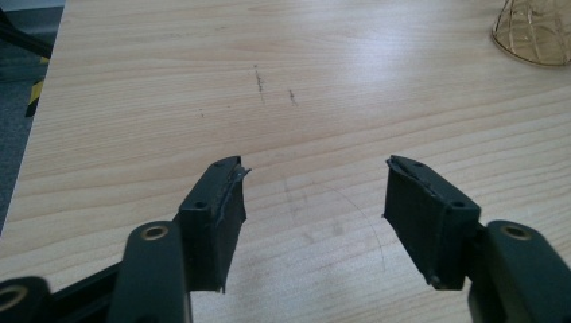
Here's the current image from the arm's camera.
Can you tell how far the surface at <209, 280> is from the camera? 7.5cm
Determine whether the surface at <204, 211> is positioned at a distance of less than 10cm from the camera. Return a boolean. true
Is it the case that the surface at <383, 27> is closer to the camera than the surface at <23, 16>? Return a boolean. true
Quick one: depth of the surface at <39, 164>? 17.0cm
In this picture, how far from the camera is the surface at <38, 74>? 106.6cm
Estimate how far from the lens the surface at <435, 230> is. 7.6cm
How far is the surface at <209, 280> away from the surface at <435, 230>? 6.0cm
